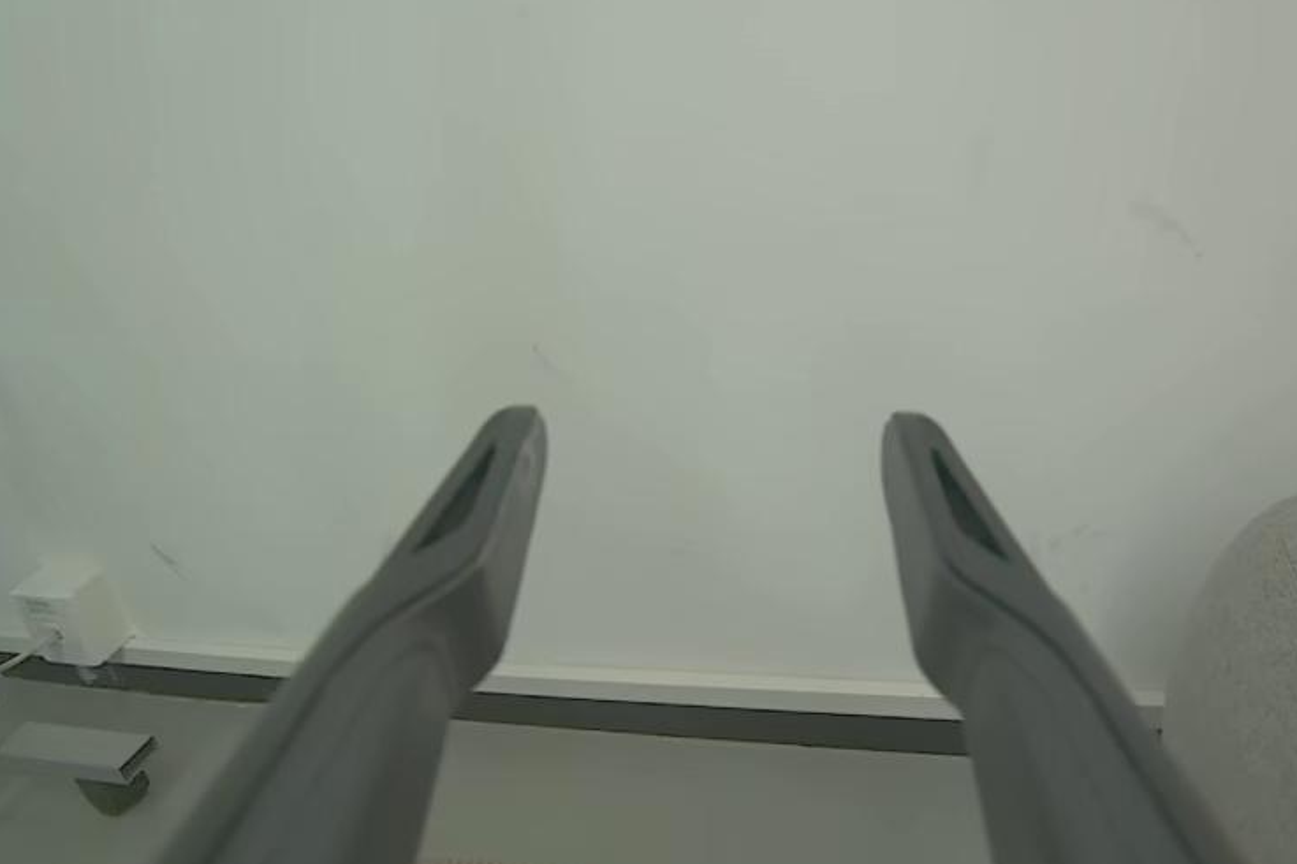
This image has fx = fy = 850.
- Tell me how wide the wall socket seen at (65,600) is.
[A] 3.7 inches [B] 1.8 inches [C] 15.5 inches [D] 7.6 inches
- [A]
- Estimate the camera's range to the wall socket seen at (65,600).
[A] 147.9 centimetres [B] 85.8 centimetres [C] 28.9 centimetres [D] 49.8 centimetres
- [B]
